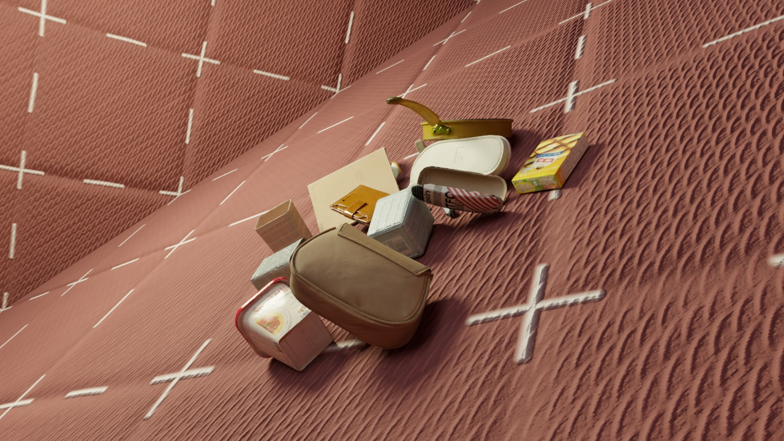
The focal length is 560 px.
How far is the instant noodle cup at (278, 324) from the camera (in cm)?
90.6
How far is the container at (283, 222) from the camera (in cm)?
129.0
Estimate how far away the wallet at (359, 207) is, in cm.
120.9
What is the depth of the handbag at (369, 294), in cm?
82.0
